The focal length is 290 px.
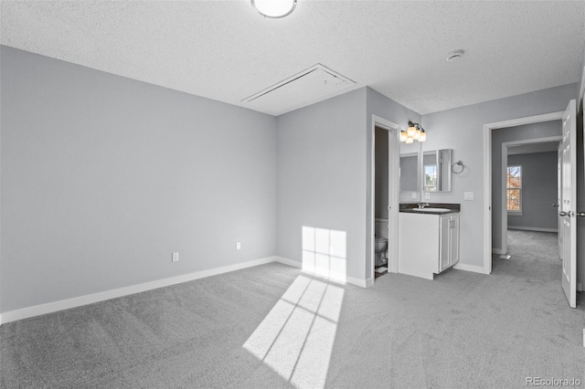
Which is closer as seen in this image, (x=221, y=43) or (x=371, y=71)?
(x=221, y=43)

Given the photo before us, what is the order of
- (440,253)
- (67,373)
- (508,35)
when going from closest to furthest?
(67,373) < (508,35) < (440,253)

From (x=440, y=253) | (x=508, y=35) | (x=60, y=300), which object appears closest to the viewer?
(x=508, y=35)

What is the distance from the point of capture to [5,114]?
2600 mm

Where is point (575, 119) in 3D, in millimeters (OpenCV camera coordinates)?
(2841, -757, 2889)

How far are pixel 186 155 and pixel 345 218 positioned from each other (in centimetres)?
227

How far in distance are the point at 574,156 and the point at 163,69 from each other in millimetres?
4315

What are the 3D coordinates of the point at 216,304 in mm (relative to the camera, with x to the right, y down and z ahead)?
(-797, 1149, 3002)

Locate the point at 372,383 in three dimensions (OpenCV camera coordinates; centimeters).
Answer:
(49, 115, 175)

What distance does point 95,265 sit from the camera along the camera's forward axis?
3.10 meters

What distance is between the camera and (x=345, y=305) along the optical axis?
2.97 metres

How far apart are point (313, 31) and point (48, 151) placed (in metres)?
2.76

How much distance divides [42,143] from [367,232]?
11.8 ft

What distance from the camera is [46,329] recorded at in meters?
2.47

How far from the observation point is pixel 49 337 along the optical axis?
2336 millimetres

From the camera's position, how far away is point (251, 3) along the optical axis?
2025mm

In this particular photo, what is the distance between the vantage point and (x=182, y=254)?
12.4ft

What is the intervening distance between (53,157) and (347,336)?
323 centimetres

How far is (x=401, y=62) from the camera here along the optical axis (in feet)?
9.61

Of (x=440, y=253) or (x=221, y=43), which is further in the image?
(x=440, y=253)

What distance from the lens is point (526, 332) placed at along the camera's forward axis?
2.36 m

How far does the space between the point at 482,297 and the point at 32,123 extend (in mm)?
4924

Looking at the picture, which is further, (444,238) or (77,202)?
(444,238)
